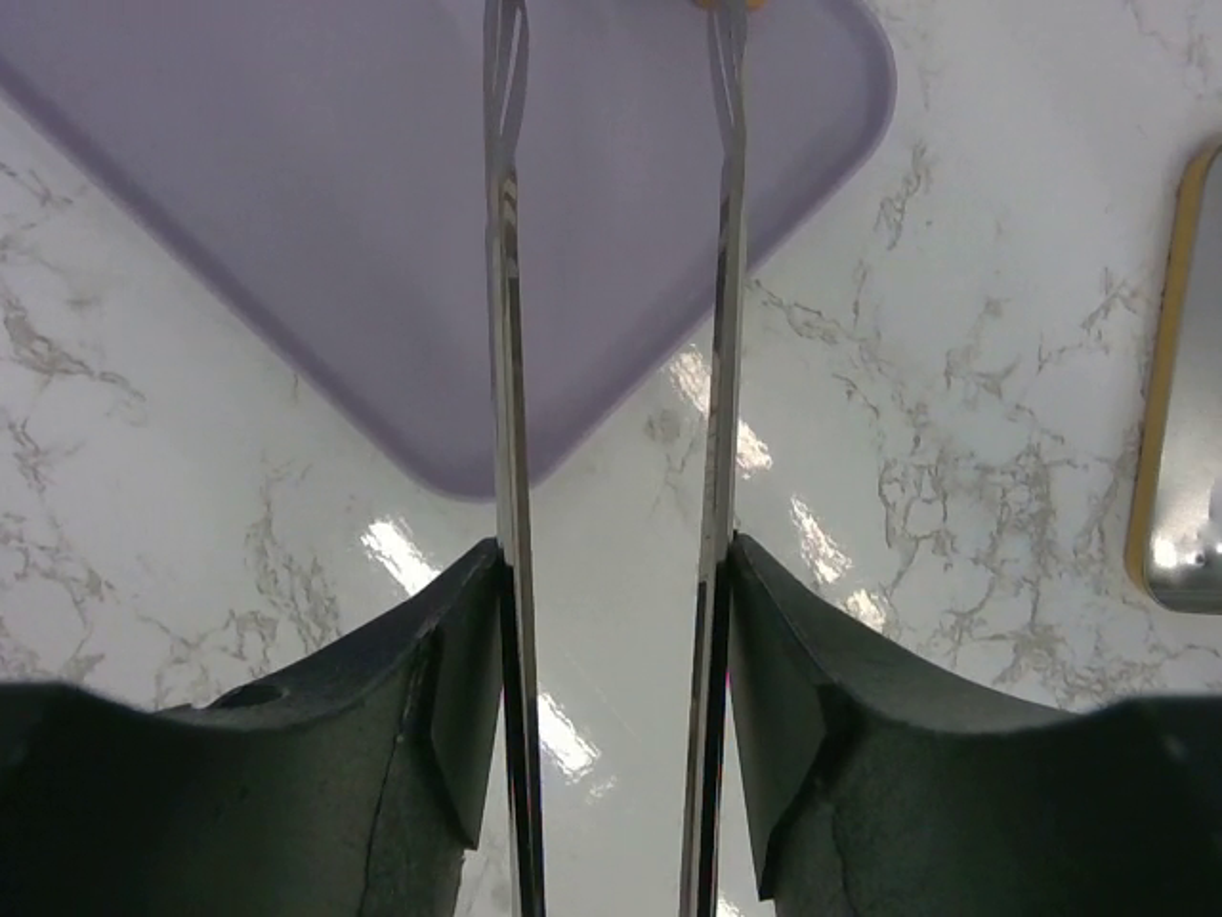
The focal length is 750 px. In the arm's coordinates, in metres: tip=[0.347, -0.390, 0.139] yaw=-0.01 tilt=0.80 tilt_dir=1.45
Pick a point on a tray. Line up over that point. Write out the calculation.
Tray: at (294, 142)
Spot straight below the gripper: (580, 485)
Gap right in the picture ≈ -0.093 m
Gap up in the picture ≈ 0.116 m
Picture right, in the arm's axes = (cos(yaw), sin(yaw)) = (cos(-0.01), sin(-0.01)) = (1.000, -0.010)
Picture up, in the arm's axes = (-sin(yaw), cos(yaw)) = (0.010, 1.000)
Move = gap right × picture right + gap up × picture up = -0.093 × (1.000, -0.010) + 0.116 × (0.010, 1.000) = (-0.092, 0.117) m
New position = tip + move = (0.347, -0.390) + (-0.092, 0.117) = (0.255, -0.273) m
Length of the move = √((-0.092)² + 0.117²) = 0.149 m
Lined up before moving (within 0.02 m)? 0.149 ≥ 0.02, so no
